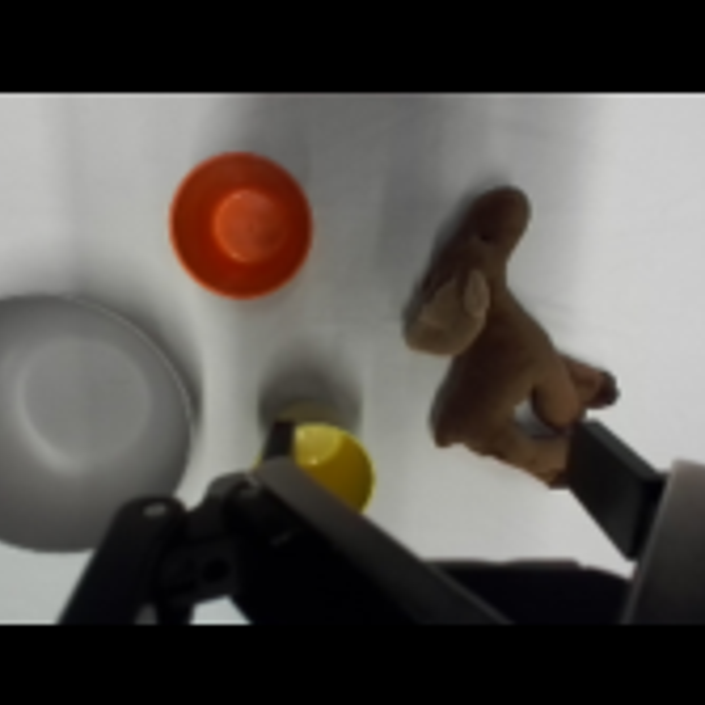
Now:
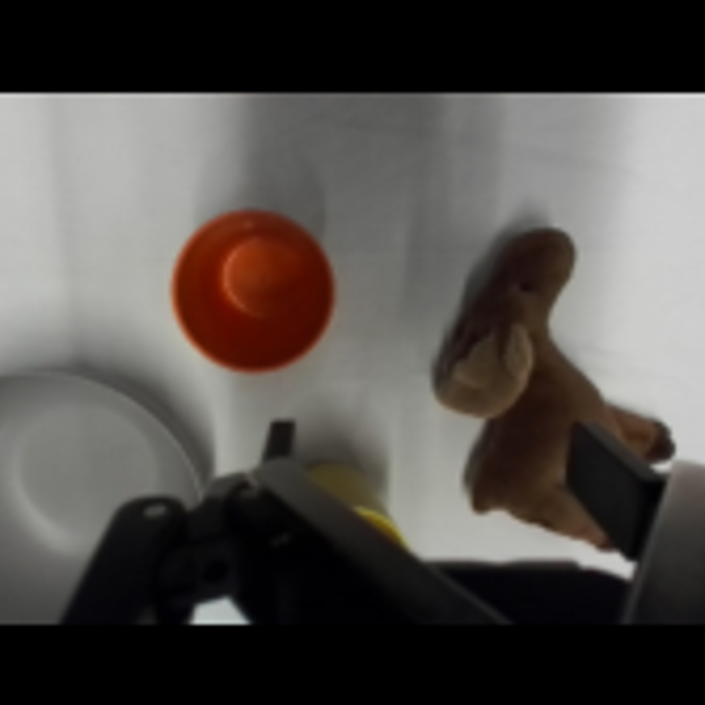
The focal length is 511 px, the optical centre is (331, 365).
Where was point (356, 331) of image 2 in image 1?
[335, 277]
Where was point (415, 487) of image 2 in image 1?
[385, 424]
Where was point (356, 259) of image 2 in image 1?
[337, 210]
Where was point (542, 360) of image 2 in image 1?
[498, 304]
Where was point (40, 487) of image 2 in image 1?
[41, 410]
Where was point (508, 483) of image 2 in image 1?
[467, 419]
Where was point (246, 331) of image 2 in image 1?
[235, 269]
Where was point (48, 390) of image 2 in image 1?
[52, 318]
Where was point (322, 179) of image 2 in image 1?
[308, 135]
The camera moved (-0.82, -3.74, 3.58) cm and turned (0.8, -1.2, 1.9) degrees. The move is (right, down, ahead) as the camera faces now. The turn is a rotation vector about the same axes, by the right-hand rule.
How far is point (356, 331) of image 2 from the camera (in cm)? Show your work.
Same point in image 1: (335, 277)
Lens distortion: small
Corrected for the turn = (335, 277) rotated by (-0.8, 1.2, -1.9) degrees = (343, 284)
Disparity in y = 284 − 331 = -47 px
Pixels from centre = 284 − 365 = -81 px
Depth = (focal length × move down − pixels from centre × move ahead) ÷ disparity = (511 × (-3.74) − (-81) × 3.58) ÷ (-47) = (-1911.14 − (-289.98)) ÷ (-47) = -1621.16 ÷ (-47) = 34.5 cm
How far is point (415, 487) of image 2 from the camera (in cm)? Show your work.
Same point in image 1: (385, 424)
Lens distortion: small
Corrected for the turn = (385, 424) rotated by (-0.8, 1.2, -1.9) degrees = (398, 429)
Disparity in y = 429 − 487 = -58 px
Pixels from centre = 429 − 365 = 64 px
Depth = (focal length × move down − pixels from centre × move ahead) ÷ disparity = (511 × (-3.74) − 64 × 3.58) ÷ (-58) = (-1911.14 − 229.12) ÷ (-58) = -2140.26 ÷ (-58) = 36.9 cm
